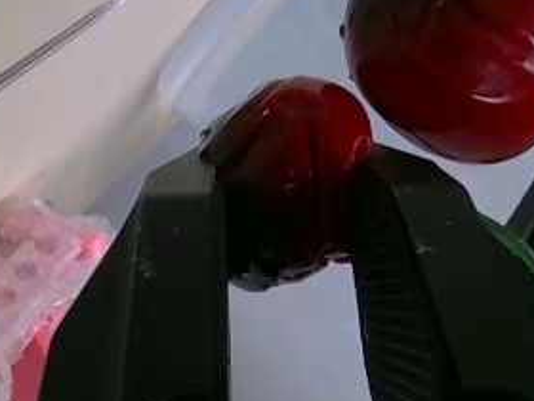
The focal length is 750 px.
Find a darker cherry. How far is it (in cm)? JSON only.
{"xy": [290, 172], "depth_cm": 8.9}
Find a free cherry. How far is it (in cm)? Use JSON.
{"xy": [464, 37], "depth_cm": 8.6}
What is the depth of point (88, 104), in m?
0.467
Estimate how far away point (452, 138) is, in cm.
9.2
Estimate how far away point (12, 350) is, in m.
0.385
